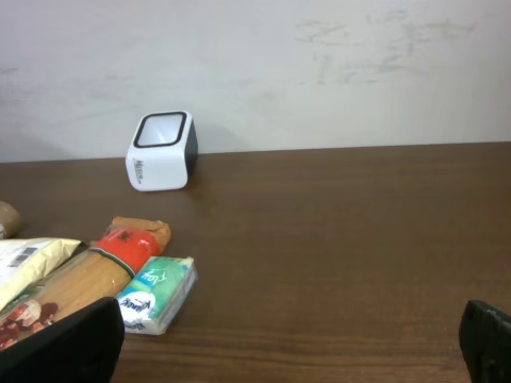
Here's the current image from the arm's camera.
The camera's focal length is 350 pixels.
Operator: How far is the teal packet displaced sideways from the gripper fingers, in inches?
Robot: My estimate is 4.8 inches to the left.
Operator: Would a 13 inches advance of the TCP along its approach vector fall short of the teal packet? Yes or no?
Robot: no
